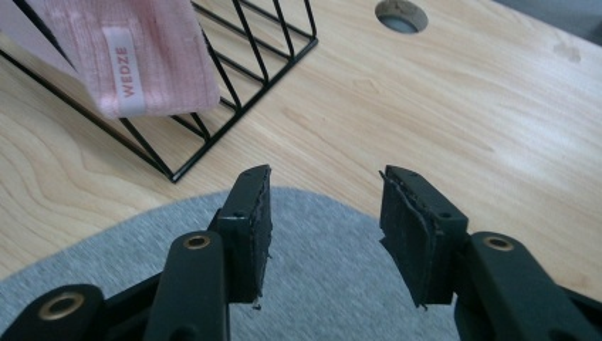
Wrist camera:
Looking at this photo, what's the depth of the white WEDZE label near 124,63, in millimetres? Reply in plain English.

The white WEDZE label near 124,63 appears at a camera distance of 140 millimetres.

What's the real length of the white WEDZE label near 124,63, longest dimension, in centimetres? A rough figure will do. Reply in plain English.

End to end, the white WEDZE label near 124,63 spans about 4 centimetres.

